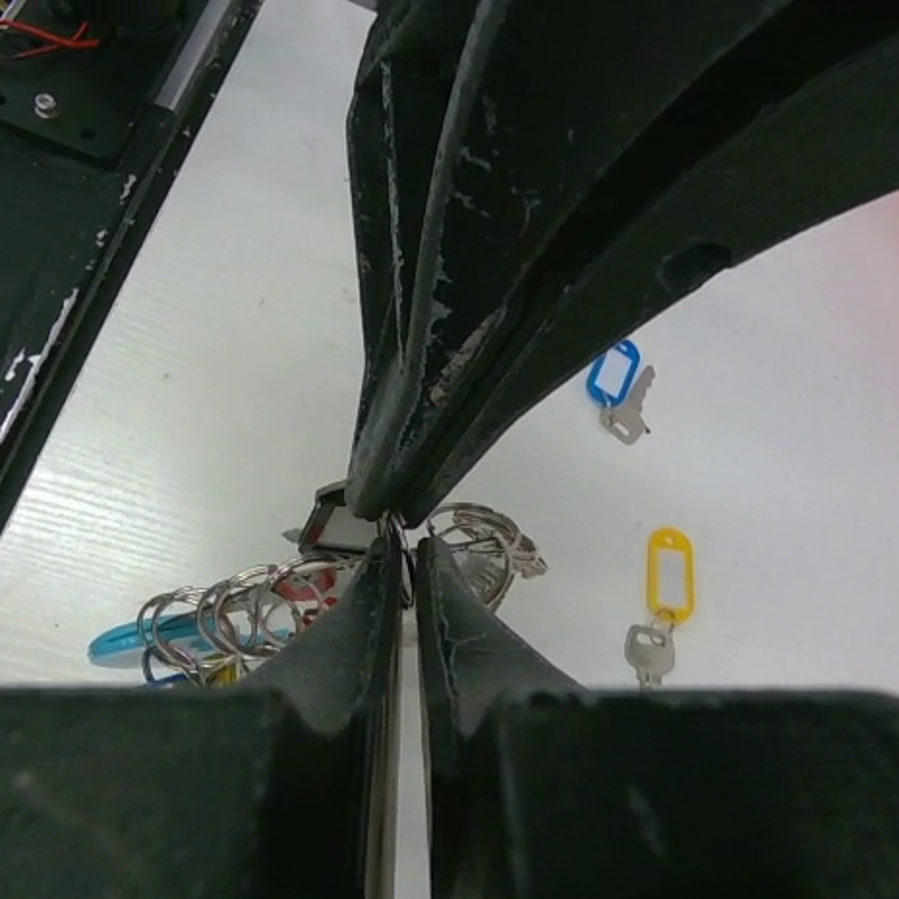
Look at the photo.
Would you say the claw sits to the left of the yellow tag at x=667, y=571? Yes.
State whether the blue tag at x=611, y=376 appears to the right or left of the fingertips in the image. Right.
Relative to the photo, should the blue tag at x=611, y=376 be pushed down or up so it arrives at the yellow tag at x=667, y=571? Down.
